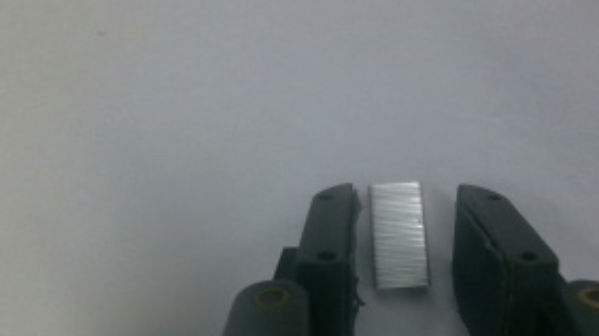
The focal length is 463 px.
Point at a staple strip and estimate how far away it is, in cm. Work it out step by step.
Location: (400, 234)
Edge pixels: (394, 182), (402, 288)
Span in the image = sqrt((402 - 394)^2 + (288 - 182)^2) = 106 px
Real span: about 2.6 cm
Distance = focal length * real span / span in the image = 463 * 2.6 / 106 = 11.4 cm
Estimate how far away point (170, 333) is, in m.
0.12
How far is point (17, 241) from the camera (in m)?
0.12
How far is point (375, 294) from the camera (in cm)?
11.5
